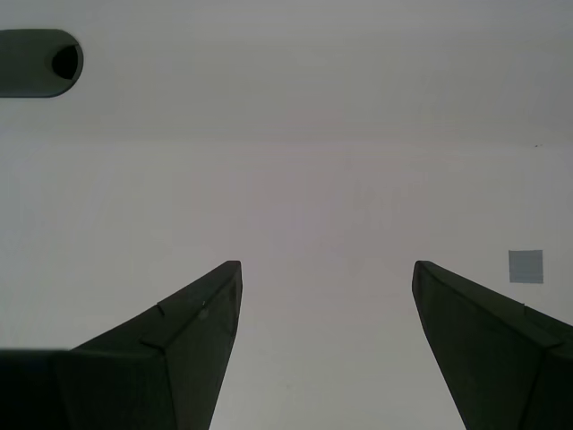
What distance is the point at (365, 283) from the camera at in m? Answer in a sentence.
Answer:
Its depth is about 0.244 metres.
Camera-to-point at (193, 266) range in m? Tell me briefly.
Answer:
Estimated at 0.256 metres.
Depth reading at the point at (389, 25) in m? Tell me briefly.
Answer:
0.263 metres.
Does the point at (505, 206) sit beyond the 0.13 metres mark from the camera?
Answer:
Yep
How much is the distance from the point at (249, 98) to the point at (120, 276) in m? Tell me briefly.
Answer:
Straight line: 0.165 metres.
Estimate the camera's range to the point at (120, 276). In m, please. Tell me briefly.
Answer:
About 0.261 metres.
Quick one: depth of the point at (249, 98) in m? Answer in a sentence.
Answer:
It's 0.267 metres away.
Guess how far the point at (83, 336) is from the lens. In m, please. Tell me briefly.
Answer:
0.259 metres.
